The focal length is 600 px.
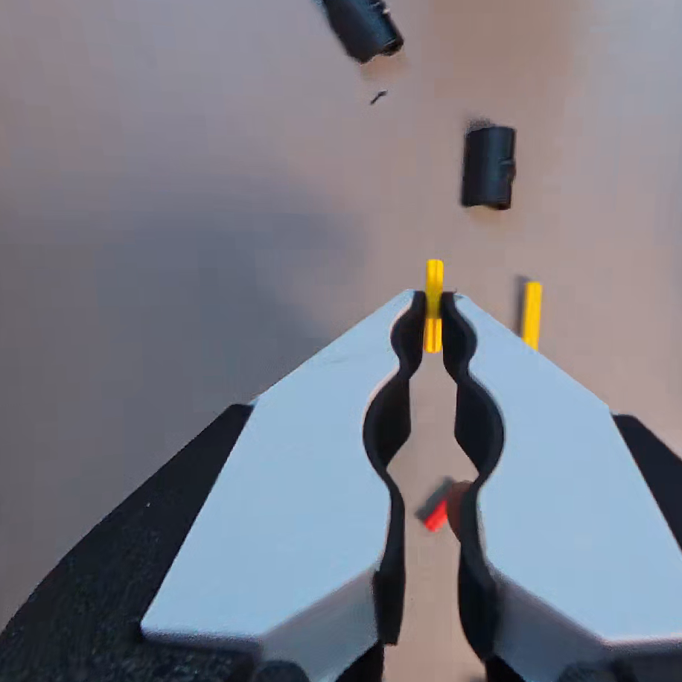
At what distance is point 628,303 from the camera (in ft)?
0.570

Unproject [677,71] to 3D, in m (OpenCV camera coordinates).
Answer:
(0.110, -0.088, 0.180)

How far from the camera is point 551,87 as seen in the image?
18.4 cm

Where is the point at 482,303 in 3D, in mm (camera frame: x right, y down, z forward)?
(45, -11, 178)

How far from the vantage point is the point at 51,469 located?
0.609ft

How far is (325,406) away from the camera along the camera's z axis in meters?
0.097

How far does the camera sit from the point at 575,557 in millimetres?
68

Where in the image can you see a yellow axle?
[433, 307]

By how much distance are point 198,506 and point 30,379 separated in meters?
0.127

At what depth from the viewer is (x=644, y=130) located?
179mm

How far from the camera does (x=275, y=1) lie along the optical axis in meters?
0.196

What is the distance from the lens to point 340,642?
0.070m
